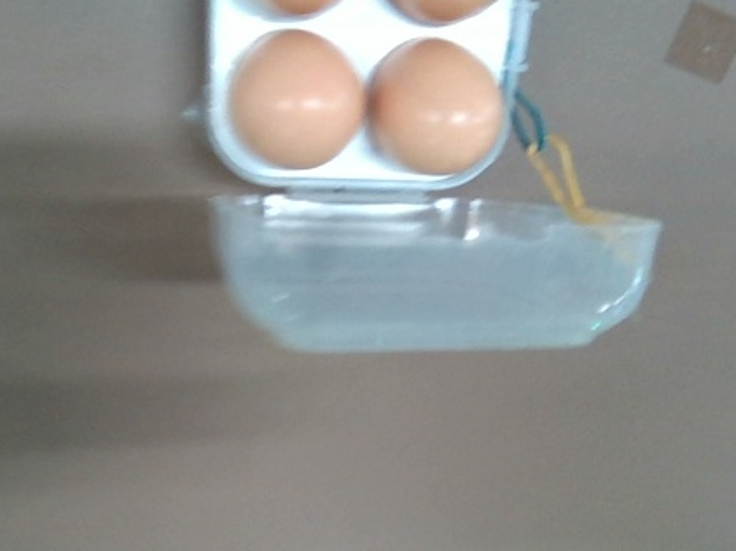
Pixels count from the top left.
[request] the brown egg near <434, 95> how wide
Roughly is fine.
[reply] ~40 mm
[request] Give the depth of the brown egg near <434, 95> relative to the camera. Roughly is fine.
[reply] ~203 mm
